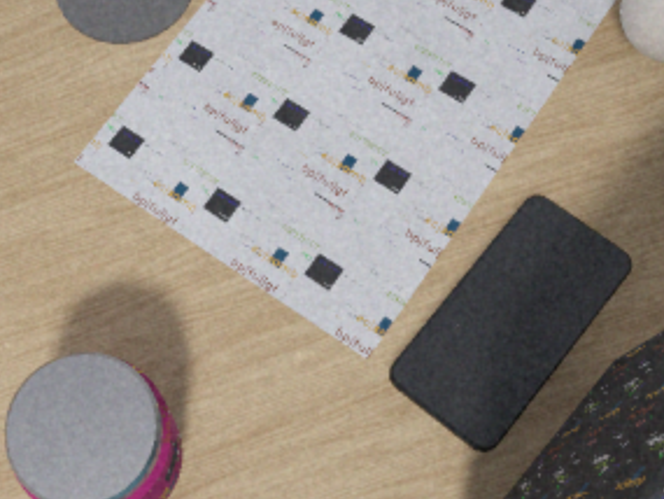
Question: What's the z-distance of the spot at pixel (78, 362) from the camera? Give it in cm. Round it.
Answer: 42

Question: Checking: how far is the spot at pixel (641, 3) from my camera right now? Give it in cm. Round it.
Answer: 56

Question: How far is the spot at pixel (581, 290) beyond the spot at pixel (131, 388) as seen from the camera? Give it in cm. Round it.
Answer: 13

Question: How far from the camera would you say the spot at pixel (255, 166) is? Give it in cm. Round it.
Answer: 57

Question: Tell me how far it is between the spot at pixel (446, 92) and the spot at pixel (78, 362). Give it in cm. Round it.
Answer: 29

Question: how about the spot at pixel (446, 92), is it farther than 30 cm from the camera
Answer: yes

